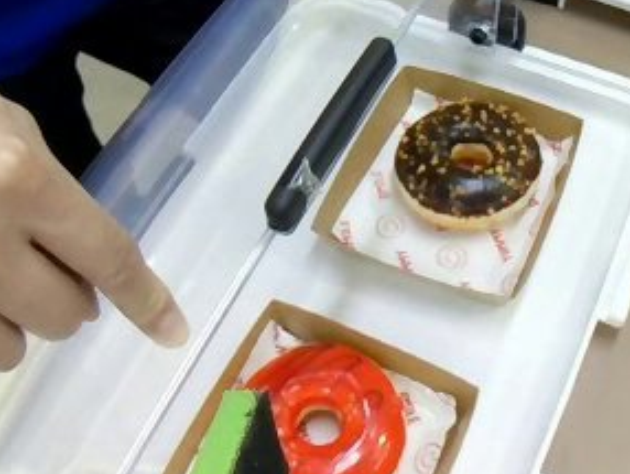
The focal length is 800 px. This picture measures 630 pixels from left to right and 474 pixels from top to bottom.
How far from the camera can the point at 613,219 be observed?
0.48 metres

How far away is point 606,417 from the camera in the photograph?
42.9cm

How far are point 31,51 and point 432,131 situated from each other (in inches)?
17.45

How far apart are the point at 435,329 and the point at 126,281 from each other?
250mm

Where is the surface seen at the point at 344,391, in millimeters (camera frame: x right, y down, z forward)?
(14, 82, 419)

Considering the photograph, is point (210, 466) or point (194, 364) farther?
point (194, 364)

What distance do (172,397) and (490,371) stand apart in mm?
187

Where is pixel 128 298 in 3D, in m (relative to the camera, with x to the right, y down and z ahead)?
(-0.063, 0.021, 0.265)

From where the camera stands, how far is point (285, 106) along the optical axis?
56.7 centimetres

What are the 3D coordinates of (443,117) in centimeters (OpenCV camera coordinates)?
(8.3, -7.7, 50.9)

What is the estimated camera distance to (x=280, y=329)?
0.46 meters

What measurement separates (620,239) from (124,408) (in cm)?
32.0

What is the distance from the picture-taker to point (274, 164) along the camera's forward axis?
54.4 centimetres

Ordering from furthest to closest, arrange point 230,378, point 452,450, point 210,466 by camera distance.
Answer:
point 230,378, point 452,450, point 210,466

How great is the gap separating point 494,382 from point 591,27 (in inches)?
11.71

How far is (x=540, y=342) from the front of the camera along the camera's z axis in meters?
0.45

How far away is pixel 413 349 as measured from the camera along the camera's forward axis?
46.4cm

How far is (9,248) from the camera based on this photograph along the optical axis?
227 millimetres

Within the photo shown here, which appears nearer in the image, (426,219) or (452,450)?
(452,450)

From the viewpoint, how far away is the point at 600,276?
46.5 centimetres

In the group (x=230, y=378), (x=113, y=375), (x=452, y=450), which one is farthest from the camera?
(x=113, y=375)

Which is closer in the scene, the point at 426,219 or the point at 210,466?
the point at 210,466

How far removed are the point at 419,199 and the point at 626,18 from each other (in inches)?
9.77
